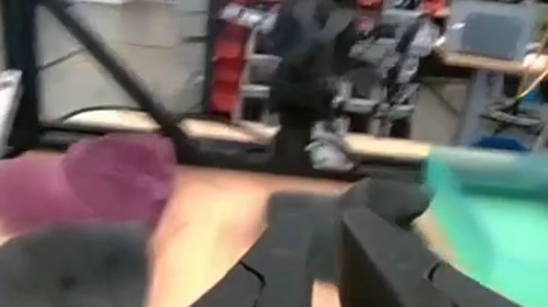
> If the grey hat at (64, 277) moves right, does it get farther from the gripper?
[A] Yes
[B] No
B
> In this photo, is the gripper on the left or the right side of the maroon hat at (103, 185)?
[A] right
[B] left
A
> Quick one: in the image, is the maroon hat at (103, 185) down or up from the grey hat at (64, 277)?
[A] up
[B] down
A
